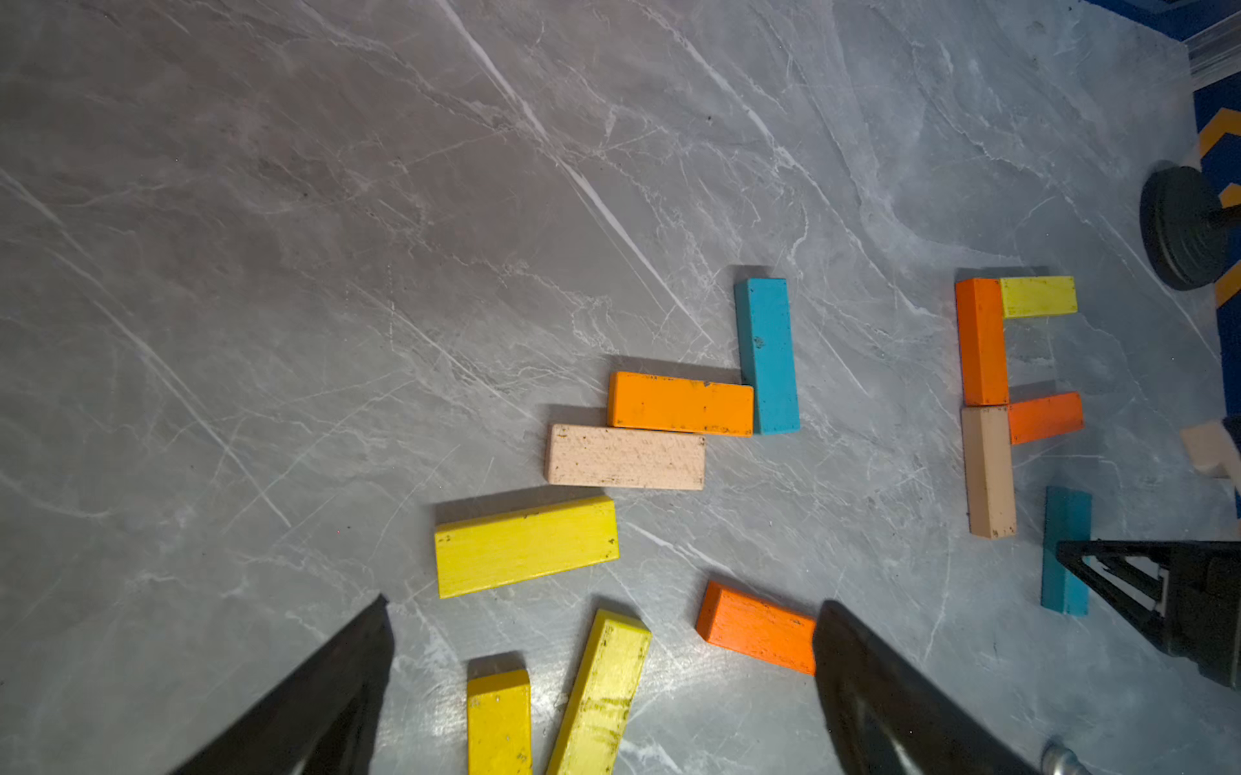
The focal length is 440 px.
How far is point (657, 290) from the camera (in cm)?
25.8
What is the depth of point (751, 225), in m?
0.28
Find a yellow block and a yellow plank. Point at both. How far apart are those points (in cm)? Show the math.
Yellow block: pixel (609, 673), depth ≈ 22.0 cm
Yellow plank: pixel (498, 695), depth ≈ 20.3 cm
Offset in the image plane ≈ 5.2 cm
Depth offset = 22.0 - 20.3 = 1.7 cm
Total distance = √(offset in the image plane² + depth offset²) = √(5.2² + 1.7²) = 5.5 cm
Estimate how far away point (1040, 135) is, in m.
0.38
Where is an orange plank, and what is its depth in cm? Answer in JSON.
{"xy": [743, 625], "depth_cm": 24.5}
